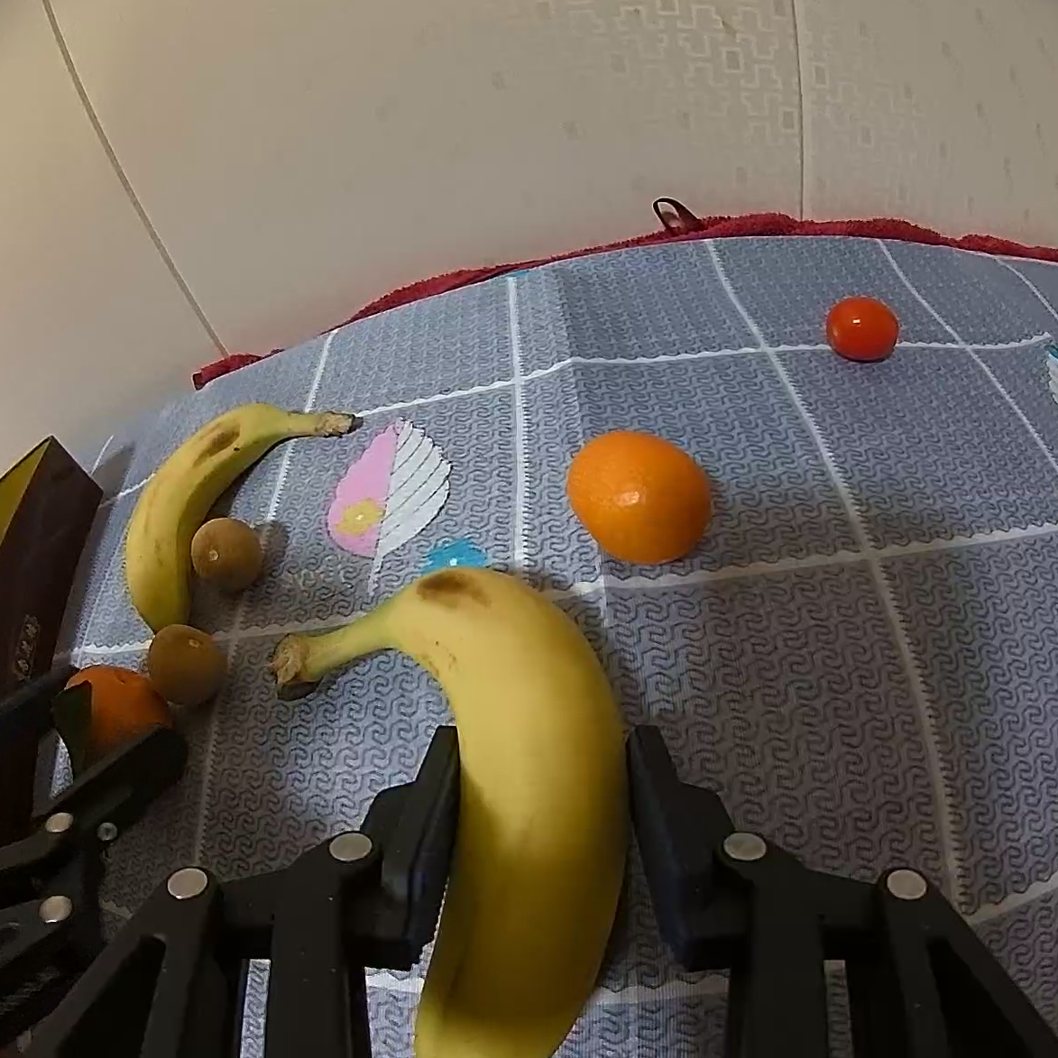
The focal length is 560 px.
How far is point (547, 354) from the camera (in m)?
0.217
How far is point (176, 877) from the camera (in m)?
0.061
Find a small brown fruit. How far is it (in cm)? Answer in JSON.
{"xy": [224, 547], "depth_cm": 17.0}
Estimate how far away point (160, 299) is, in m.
0.266
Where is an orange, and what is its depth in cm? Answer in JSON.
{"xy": [639, 494], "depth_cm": 13.4}
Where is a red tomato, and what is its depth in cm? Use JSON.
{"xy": [860, 323], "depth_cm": 17.0}
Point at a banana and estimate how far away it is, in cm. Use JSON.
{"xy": [539, 852], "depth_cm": 9.4}
